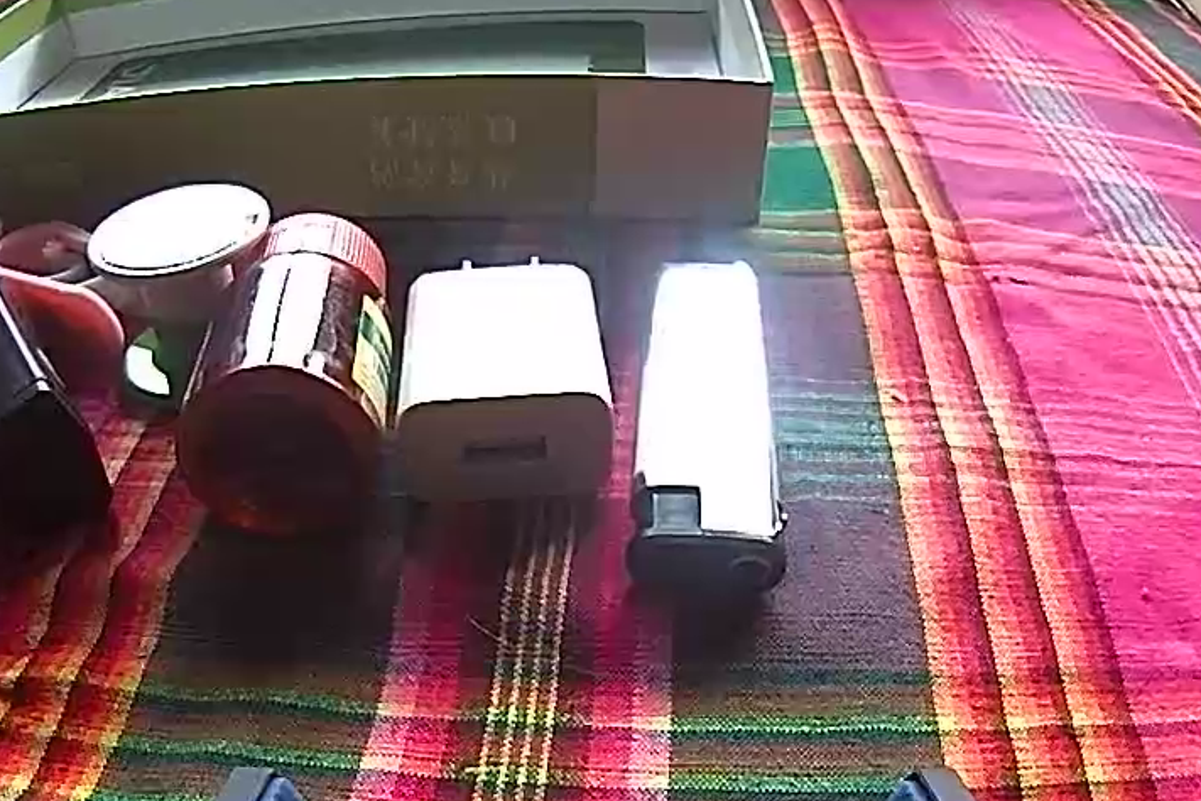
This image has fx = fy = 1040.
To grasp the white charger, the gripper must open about 31 mm.
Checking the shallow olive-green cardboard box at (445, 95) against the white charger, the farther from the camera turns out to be the shallow olive-green cardboard box.
